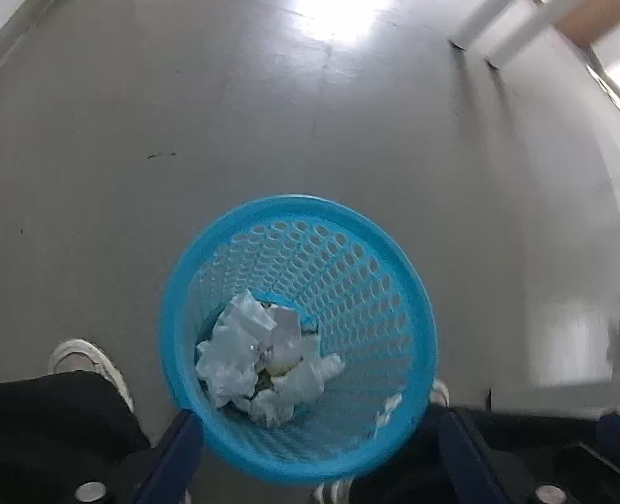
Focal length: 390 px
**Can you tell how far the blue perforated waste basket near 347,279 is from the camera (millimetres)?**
468mm

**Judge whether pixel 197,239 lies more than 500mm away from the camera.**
Nope

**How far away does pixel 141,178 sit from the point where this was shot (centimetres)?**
59.6cm

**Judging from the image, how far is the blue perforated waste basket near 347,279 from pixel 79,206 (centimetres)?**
43.3cm

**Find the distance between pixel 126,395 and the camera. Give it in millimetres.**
464mm

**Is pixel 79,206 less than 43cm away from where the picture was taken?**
Nope

